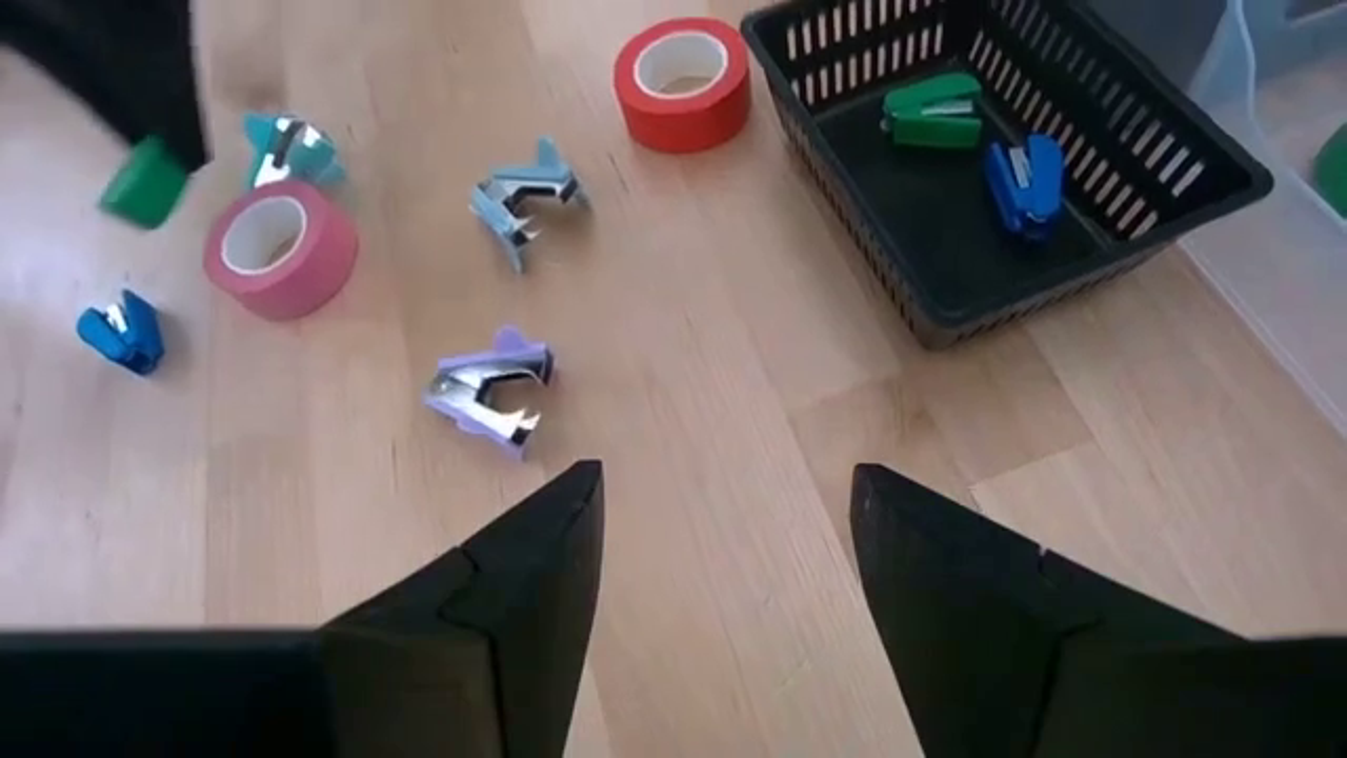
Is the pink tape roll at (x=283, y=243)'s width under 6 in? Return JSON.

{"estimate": true}

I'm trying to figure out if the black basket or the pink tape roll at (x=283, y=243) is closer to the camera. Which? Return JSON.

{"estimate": "black basket"}

